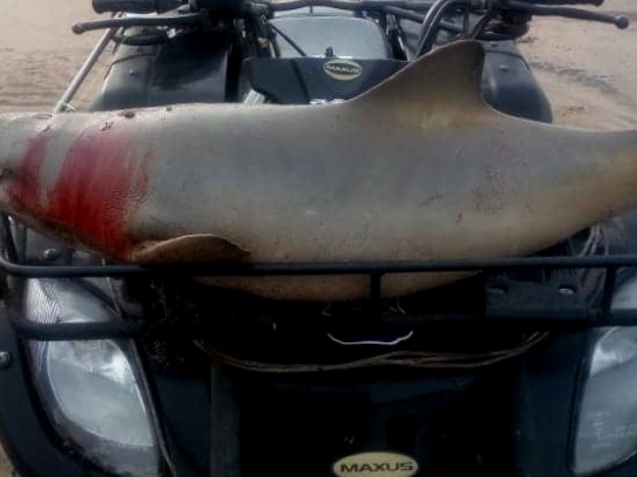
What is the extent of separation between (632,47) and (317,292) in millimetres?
7482

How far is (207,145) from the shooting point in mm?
1998

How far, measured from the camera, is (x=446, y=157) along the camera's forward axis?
200cm

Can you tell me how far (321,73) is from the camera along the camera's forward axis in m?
3.07

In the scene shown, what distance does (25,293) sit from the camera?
7.81ft

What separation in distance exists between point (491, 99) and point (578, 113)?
4390mm

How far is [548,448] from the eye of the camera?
229 centimetres

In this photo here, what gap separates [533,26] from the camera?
30.3ft

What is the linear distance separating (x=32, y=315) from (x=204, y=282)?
61cm

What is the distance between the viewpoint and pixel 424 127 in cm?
202

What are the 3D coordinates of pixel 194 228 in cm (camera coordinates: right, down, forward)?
(-23, -2, 192)

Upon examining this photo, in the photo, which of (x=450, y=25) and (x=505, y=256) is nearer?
(x=505, y=256)

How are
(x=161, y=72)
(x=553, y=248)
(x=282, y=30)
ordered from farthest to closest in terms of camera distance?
(x=282, y=30) > (x=161, y=72) > (x=553, y=248)

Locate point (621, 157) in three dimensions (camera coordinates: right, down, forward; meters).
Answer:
(0.60, -0.16, 2.07)

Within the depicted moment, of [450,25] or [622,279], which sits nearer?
[622,279]

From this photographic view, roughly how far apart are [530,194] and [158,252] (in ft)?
2.40

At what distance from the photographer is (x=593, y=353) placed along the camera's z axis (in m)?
2.42

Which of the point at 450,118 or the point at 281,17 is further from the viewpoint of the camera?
the point at 281,17

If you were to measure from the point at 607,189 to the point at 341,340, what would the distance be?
2.01 feet

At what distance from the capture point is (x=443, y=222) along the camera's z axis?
1964 millimetres

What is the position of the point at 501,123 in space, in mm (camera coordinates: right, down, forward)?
(366, -232, 2072)

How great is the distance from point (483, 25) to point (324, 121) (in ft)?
4.57

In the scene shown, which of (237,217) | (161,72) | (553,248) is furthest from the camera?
(161,72)
